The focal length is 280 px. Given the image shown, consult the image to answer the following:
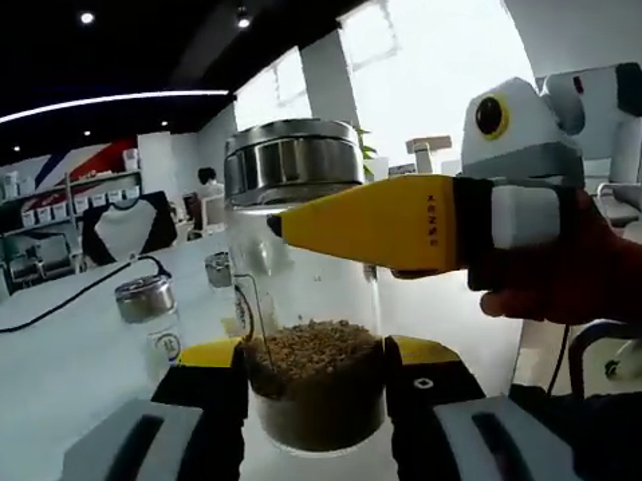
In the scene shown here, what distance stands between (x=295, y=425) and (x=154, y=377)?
0.147m

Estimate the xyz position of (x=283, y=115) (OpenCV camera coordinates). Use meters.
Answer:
(-0.486, -1.597, 3.364)

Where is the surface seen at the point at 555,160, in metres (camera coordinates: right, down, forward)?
(0.115, -0.036, 0.098)

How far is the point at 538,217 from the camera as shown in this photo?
0.234ft

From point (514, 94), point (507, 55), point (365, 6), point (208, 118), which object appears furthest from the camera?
point (208, 118)

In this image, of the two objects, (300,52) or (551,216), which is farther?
(300,52)

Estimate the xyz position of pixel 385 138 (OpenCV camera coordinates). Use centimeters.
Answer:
(61.3, -95.6, 250.1)

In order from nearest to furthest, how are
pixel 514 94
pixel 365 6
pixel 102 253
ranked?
pixel 514 94
pixel 102 253
pixel 365 6

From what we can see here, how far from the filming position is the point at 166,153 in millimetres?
4496

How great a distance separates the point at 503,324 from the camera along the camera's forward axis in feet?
0.603

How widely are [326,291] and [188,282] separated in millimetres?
482

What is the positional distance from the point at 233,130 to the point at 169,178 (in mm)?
1548

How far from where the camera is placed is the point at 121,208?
103.3cm

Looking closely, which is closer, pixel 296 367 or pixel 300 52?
pixel 296 367

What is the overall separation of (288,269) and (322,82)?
317.9cm

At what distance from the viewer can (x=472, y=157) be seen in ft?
0.481

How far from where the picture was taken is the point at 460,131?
78.37 inches

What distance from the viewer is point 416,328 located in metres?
0.220

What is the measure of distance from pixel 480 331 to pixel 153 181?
5234 millimetres

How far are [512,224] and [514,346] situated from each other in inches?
5.51

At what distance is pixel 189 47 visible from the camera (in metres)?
2.603

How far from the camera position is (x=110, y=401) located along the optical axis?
15.2 cm

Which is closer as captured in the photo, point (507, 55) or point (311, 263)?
point (311, 263)
